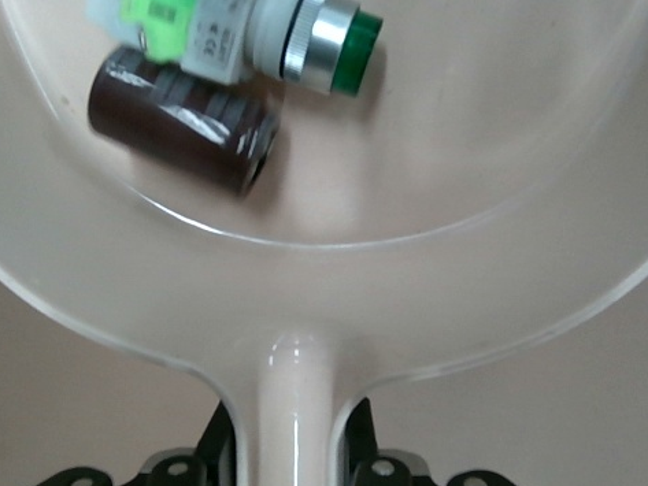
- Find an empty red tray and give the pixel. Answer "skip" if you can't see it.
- skip
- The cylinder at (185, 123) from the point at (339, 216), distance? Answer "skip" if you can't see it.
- 6.2 centimetres
